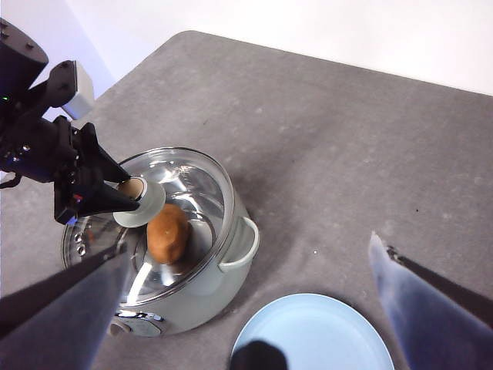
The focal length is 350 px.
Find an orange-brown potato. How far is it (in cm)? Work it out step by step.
Pixel: (168, 233)
Edge pixels: (168, 203), (168, 265)
Apparent size = 265 - 203 = 62 px
Actual size ≈ 8.8 cm
Distance = focal length · actual size / apparent size = 350 · 8.8 / 62 = 49.7 cm
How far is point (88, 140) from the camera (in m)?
0.368
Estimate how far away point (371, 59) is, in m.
0.720
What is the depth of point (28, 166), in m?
0.312
